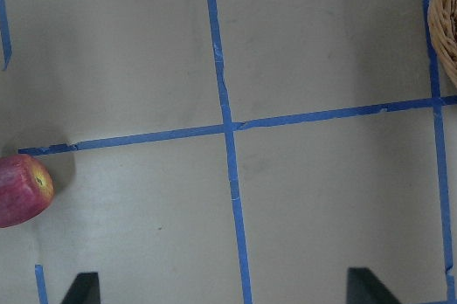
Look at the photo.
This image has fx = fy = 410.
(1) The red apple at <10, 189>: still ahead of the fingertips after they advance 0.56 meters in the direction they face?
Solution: No
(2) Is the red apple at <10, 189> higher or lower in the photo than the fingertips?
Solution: Higher.
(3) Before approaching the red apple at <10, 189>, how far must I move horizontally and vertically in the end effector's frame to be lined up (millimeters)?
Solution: 200 millimeters to the left, 30 millimeters down.
